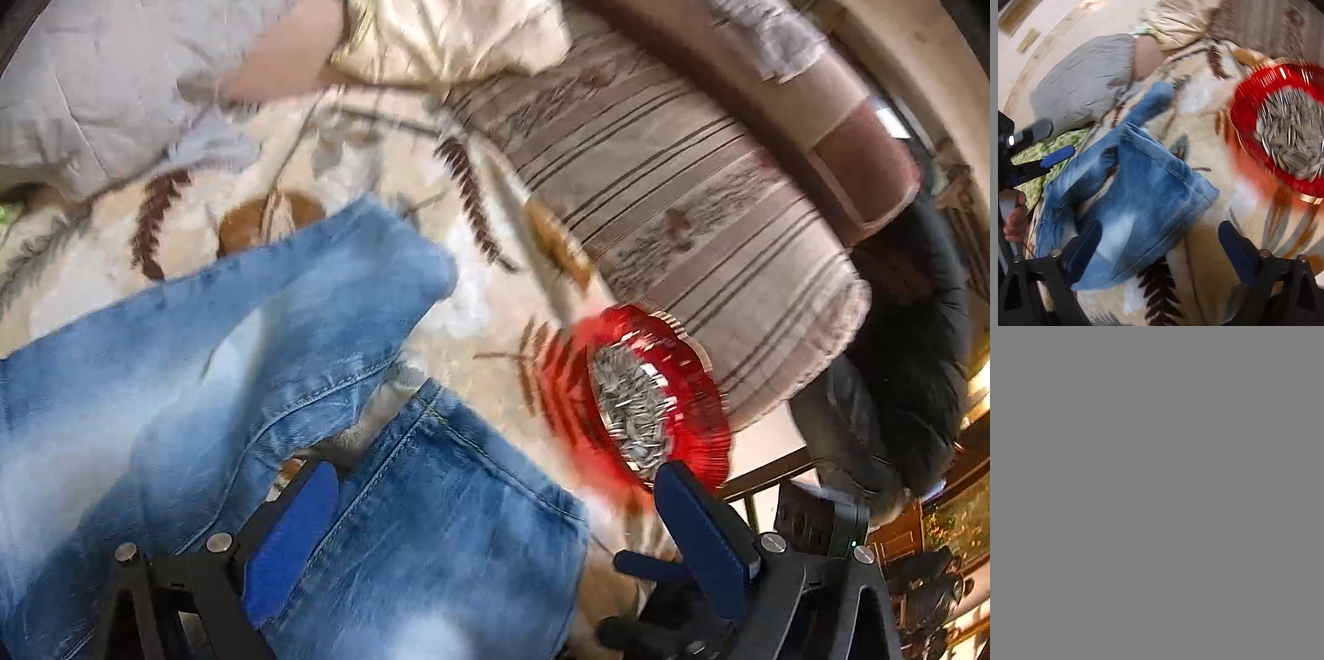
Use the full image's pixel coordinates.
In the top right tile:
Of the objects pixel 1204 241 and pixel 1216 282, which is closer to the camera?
pixel 1216 282

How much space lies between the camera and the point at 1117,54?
460 mm

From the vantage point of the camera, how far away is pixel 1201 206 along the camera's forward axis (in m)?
0.141

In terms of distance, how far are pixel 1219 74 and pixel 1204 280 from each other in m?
0.362

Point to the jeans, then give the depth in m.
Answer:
(1136,180), 0.206 m

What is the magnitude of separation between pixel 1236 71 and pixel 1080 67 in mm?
536

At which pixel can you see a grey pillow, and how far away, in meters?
(1086,82), 0.453 meters

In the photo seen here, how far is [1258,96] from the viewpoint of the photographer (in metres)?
0.166

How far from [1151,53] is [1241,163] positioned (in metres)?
0.586

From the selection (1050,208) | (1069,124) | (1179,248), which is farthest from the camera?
(1069,124)

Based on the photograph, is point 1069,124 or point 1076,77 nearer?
point 1076,77

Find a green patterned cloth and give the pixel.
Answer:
(1059, 145)

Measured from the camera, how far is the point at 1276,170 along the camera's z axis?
0.119 m

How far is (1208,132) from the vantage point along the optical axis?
0.218 meters

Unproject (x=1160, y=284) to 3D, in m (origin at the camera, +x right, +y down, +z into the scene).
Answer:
(0.000, 0.136, 0.135)

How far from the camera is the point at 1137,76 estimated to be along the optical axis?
1.836 feet

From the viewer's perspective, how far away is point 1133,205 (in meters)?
0.210

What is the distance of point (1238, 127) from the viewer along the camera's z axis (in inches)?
5.70

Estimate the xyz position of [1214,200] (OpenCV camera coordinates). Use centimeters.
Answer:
(6.0, 4.0, 15.9)

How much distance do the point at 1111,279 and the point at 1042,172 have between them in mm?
182
